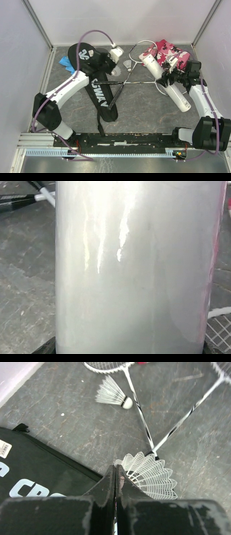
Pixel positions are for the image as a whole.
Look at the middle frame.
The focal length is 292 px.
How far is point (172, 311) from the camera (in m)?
0.10
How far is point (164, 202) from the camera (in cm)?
8.7
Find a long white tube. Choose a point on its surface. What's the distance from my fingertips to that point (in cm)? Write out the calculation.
Where the fingertips would meet: pixel (129, 342), depth ~ 15.0 cm
Long white tube: pixel (138, 274), depth ~ 9.2 cm
Forward = object depth - fingertip depth = 9.2 - 15.0 = -5.8 cm
Right of the fingertips ~ 0.3 cm
Down from the fingertips ~ -2.8 cm
Straight-line distance = sqrt(forward**2 + right**2 + down**2) = sqrt((-5.8)**2 + 0.3**2 + (-2.8)**2) = 6.4 cm
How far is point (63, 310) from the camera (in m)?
0.11
